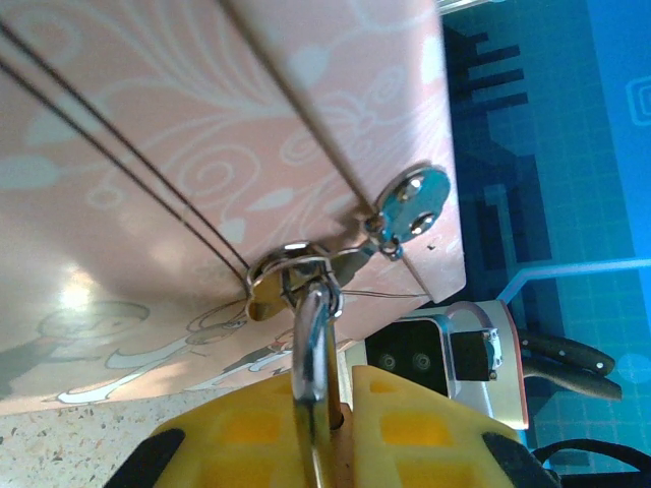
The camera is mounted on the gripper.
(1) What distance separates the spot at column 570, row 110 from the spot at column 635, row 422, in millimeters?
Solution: approximately 485 mm
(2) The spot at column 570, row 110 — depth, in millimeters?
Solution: approximately 636 mm
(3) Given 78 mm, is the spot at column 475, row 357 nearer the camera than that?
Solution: no
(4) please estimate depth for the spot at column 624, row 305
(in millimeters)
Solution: approximately 589 mm
